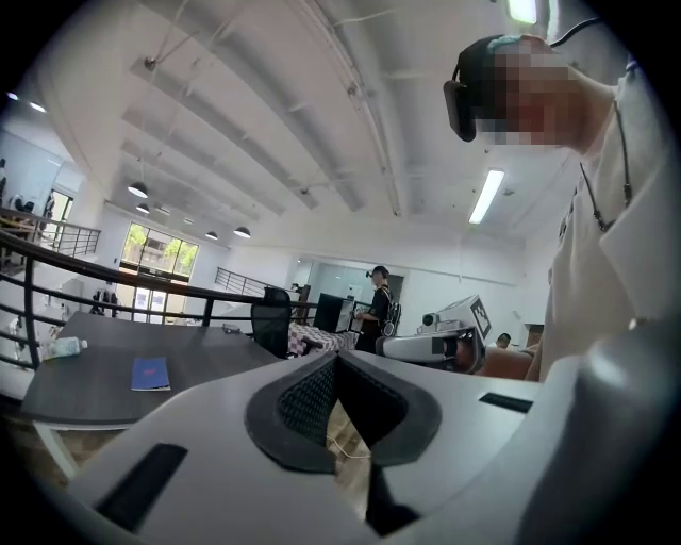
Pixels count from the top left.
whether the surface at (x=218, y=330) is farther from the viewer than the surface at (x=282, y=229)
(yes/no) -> No.
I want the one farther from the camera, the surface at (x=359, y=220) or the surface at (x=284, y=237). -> surface at (x=284, y=237)
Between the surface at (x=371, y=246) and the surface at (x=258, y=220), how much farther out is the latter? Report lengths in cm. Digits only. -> 239
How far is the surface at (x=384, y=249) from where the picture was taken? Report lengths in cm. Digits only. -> 377
